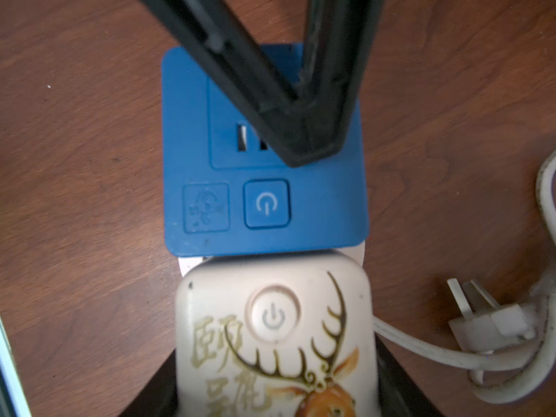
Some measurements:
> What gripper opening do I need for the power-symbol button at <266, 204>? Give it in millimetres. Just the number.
13
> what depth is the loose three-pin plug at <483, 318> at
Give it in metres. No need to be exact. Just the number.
0.13
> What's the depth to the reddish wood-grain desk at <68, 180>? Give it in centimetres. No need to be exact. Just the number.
14
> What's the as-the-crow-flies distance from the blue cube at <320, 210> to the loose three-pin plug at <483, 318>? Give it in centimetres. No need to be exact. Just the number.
13
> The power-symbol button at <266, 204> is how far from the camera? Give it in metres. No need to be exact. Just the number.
0.07
